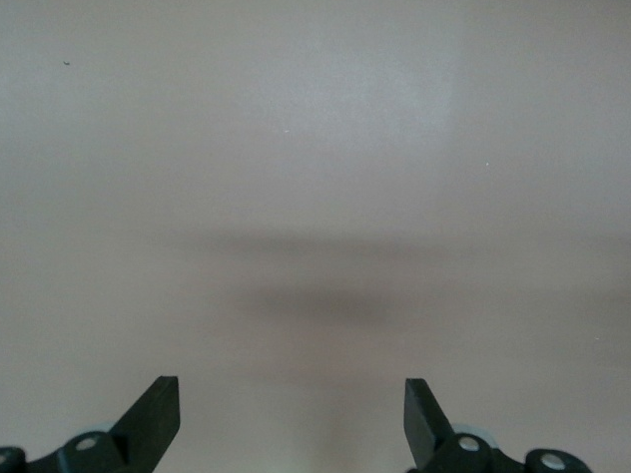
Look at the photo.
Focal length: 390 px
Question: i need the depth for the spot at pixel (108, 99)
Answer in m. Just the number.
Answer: 0.538

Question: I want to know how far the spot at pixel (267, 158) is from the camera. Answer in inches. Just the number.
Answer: 21.3

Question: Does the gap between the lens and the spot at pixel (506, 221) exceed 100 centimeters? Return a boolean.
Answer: False

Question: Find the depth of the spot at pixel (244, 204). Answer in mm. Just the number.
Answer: 557

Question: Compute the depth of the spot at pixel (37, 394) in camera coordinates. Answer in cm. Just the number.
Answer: 64.3

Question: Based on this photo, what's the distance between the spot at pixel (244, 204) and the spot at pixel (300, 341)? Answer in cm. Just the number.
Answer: 22.7

